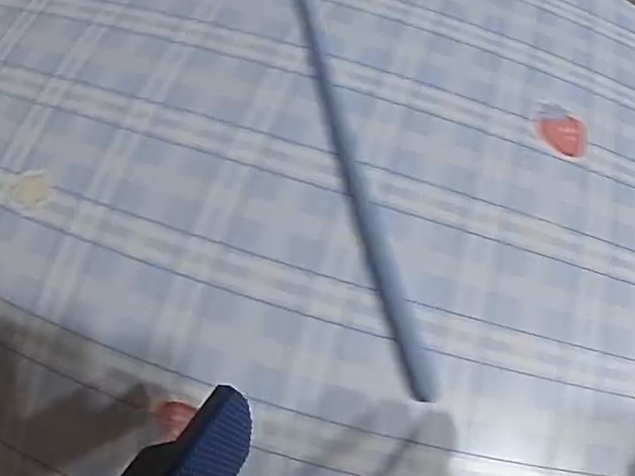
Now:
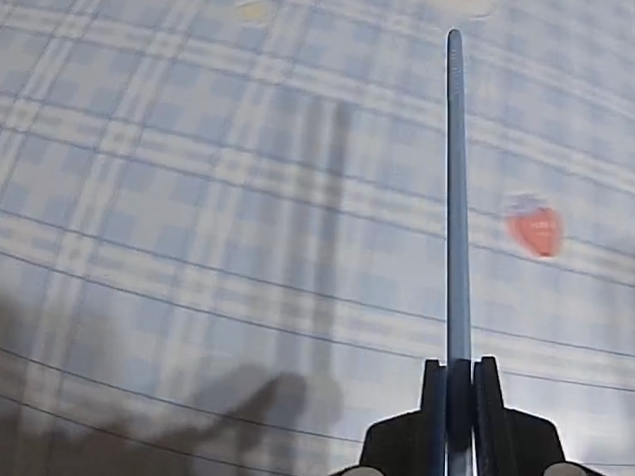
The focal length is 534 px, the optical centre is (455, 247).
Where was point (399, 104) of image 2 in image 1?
[439, 24]
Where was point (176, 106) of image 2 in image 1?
[245, 12]
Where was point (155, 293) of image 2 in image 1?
[207, 148]
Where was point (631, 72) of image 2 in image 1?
out of view
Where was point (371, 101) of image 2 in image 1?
[414, 19]
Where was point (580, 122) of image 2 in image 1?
[607, 55]
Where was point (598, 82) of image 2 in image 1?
[626, 27]
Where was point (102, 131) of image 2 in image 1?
[177, 27]
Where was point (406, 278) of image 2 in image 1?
[435, 156]
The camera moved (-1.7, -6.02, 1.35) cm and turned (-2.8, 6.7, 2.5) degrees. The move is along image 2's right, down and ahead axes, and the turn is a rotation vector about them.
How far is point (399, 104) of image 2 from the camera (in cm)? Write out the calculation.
Match in image 1: (439, 24)
Lens distortion: too large to triangulate
Depth by eye ≈ 23.1 cm
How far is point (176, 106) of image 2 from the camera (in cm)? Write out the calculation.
Match in image 1: (245, 12)
Lens distortion: too large to triangulate
Depth by eye ≈ 19.1 cm
